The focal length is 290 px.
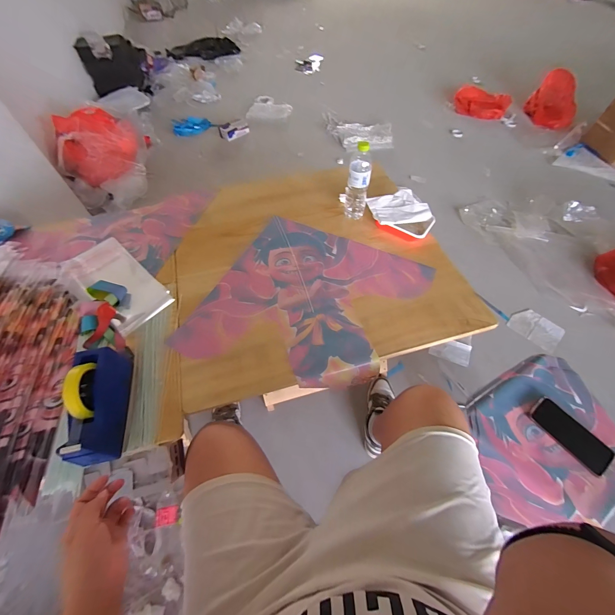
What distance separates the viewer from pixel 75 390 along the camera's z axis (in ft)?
1.671

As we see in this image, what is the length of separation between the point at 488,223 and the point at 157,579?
1.993 m

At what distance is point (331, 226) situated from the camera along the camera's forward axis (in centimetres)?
92.5

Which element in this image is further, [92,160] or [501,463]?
[92,160]

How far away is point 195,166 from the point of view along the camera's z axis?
6.713 ft

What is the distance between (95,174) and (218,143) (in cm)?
84.0

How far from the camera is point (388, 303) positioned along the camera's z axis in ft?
2.456

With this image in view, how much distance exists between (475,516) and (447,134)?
2.291 m

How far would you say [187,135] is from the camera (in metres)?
2.114

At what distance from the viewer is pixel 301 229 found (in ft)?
2.982

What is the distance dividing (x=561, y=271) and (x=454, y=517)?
1286mm

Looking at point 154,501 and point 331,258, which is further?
point 154,501

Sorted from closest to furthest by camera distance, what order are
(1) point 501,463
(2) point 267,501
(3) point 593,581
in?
(3) point 593,581
(2) point 267,501
(1) point 501,463

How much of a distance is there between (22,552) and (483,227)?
2248 millimetres

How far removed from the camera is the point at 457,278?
0.780 meters

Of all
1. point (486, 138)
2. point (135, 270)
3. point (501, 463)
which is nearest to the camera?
point (501, 463)

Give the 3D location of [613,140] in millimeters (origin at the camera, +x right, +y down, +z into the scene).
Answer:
(1694, -924, 1593)

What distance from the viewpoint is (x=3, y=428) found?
0.551 metres

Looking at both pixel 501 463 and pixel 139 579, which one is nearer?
pixel 501 463

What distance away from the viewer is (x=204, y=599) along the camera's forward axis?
392 millimetres

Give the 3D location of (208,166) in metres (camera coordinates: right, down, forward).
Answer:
(-0.709, -1.004, 2.051)

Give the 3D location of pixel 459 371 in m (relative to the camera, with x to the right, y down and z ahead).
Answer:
(0.609, 0.254, 1.149)

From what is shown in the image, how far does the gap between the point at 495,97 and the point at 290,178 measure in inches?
80.21
